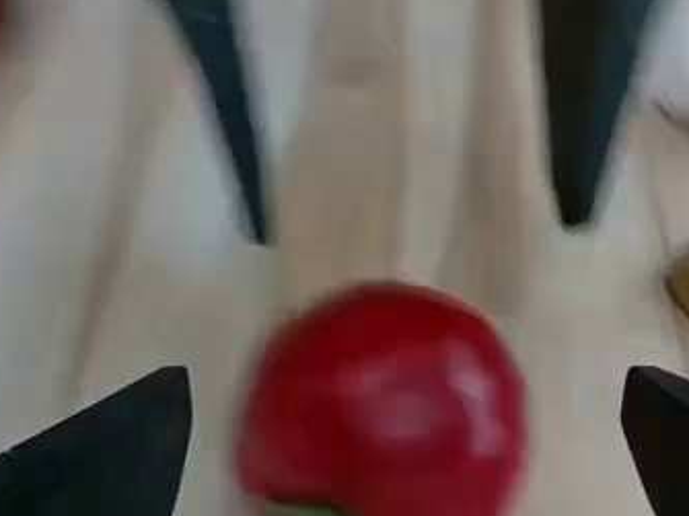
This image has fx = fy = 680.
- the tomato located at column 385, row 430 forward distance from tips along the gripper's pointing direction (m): 0.010
